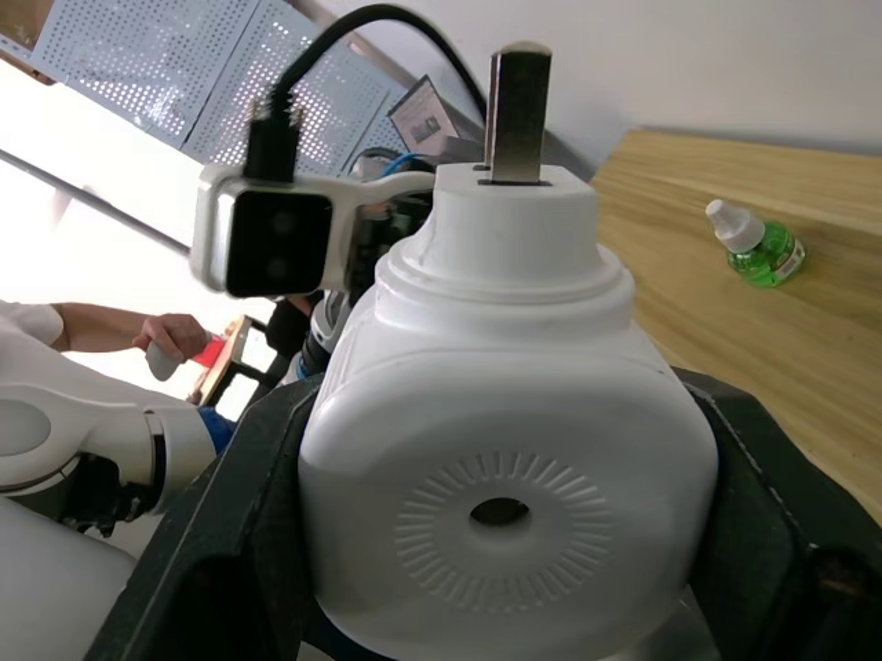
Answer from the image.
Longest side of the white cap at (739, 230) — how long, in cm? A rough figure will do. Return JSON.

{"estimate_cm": 5}

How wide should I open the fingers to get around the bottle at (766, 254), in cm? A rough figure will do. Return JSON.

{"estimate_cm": 5}

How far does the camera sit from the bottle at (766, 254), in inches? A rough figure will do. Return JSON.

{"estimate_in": 17}

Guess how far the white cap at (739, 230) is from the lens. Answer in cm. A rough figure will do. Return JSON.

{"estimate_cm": 41}

